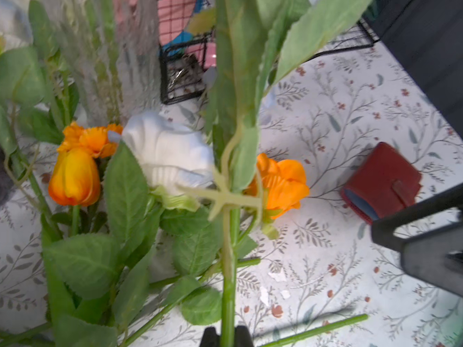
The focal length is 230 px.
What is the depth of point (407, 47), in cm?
42.7
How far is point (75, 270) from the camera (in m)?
0.127
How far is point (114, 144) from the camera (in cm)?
18.2
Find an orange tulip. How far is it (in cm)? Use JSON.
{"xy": [75, 178], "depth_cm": 17.1}
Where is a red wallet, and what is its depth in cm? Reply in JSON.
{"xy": [382, 182], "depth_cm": 28.6}
